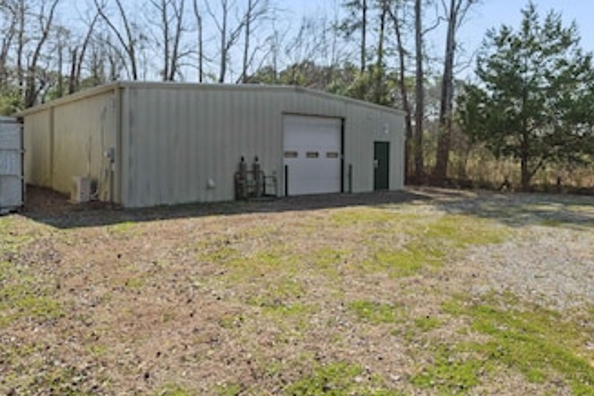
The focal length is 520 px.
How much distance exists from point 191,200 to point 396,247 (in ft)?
19.7

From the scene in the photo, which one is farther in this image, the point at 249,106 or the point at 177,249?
the point at 249,106

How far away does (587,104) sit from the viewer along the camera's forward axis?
15.1 metres

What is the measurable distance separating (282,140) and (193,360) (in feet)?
32.0

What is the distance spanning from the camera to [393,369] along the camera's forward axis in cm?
328

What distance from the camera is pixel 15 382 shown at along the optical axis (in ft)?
10.9

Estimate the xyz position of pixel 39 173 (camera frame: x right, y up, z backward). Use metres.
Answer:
(-7.45, 0.80, -16.27)

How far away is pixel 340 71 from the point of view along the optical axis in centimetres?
2577

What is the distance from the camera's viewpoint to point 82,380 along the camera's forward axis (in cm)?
330

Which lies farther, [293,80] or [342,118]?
[293,80]

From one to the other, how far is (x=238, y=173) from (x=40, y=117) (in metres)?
7.44

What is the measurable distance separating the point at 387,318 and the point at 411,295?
73 centimetres

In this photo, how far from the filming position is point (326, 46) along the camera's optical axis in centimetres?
2707

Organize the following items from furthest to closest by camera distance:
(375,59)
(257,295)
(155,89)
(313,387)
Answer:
(375,59) → (155,89) → (257,295) → (313,387)

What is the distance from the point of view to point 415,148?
64.1ft

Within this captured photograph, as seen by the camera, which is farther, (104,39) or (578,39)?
(104,39)

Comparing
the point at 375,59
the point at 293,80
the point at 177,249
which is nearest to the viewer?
the point at 177,249

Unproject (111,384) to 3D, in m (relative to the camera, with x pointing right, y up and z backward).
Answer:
(-1.04, -1.05, -3.24)

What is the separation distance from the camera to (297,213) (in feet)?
33.6

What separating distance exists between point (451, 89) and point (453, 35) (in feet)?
7.47

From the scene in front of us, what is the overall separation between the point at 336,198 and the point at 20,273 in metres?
8.13

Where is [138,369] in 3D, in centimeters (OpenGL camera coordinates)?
(-94, -103, -342)

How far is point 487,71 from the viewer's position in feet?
54.5
